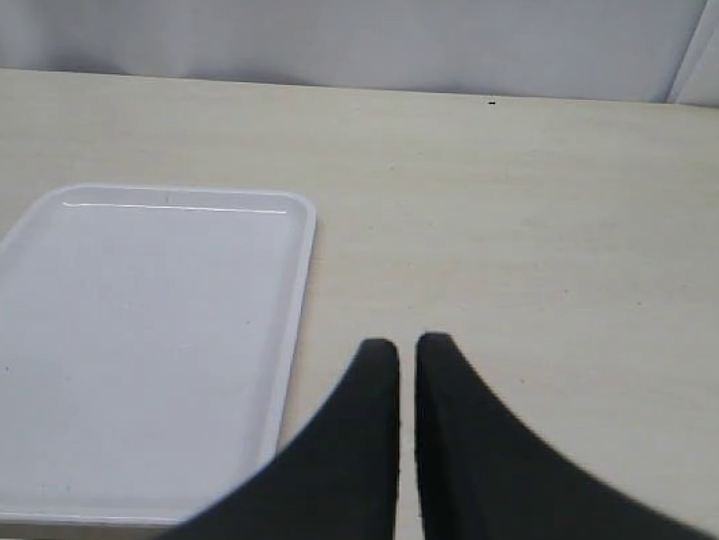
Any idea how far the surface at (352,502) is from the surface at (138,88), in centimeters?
62.8 centimeters

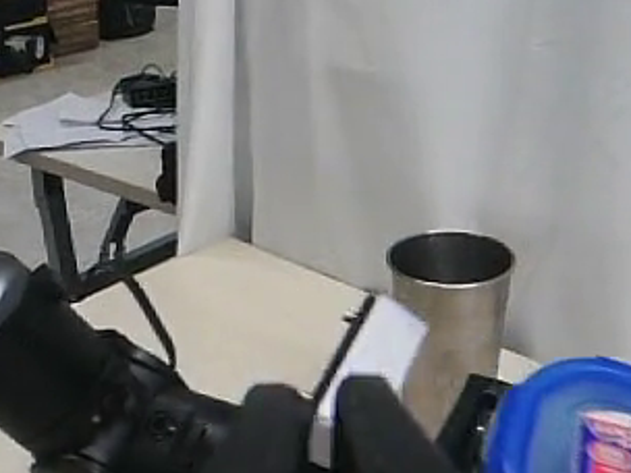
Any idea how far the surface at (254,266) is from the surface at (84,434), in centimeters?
61.0 centimeters

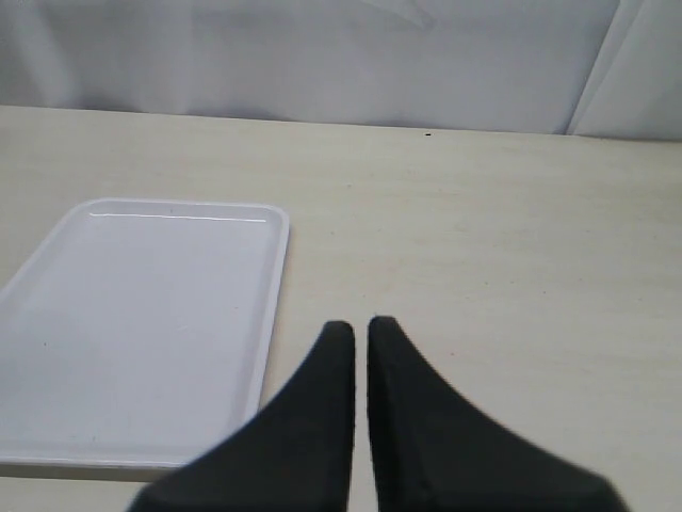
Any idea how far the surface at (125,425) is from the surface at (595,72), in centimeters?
56.2 centimeters

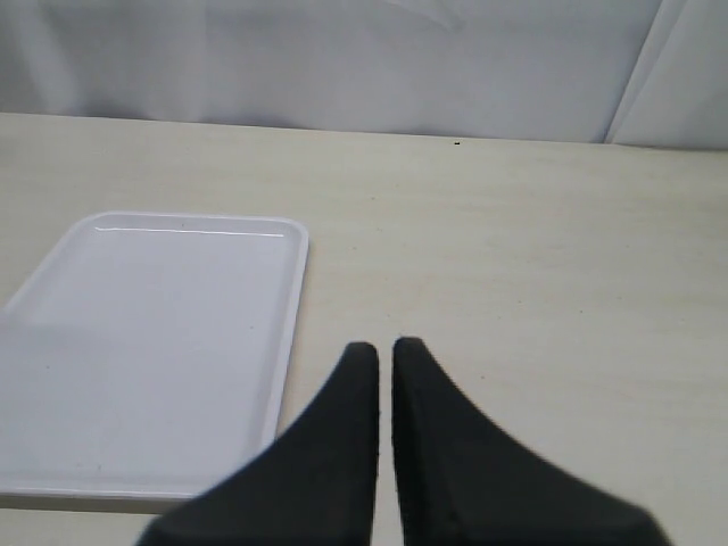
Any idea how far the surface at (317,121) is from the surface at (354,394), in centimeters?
57.4 centimeters

